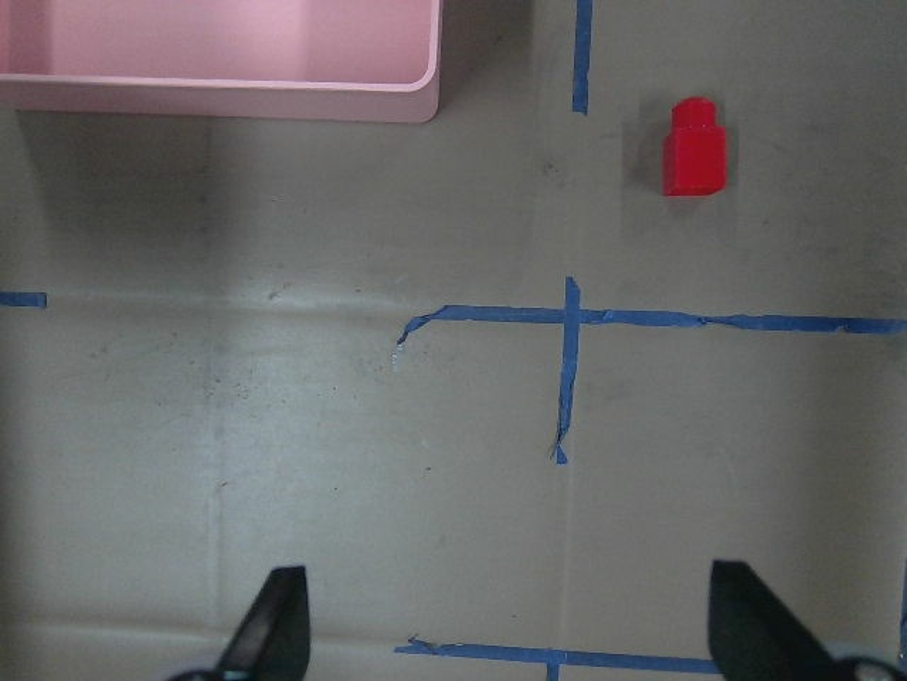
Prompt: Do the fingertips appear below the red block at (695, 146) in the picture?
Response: Yes

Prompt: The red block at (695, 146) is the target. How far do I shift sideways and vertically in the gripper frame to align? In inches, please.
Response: Right: 5.2 in and up: 5.8 in

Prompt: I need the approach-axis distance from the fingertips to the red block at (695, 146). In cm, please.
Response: Roughly 26.1 cm

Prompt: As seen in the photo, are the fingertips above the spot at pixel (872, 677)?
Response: Yes

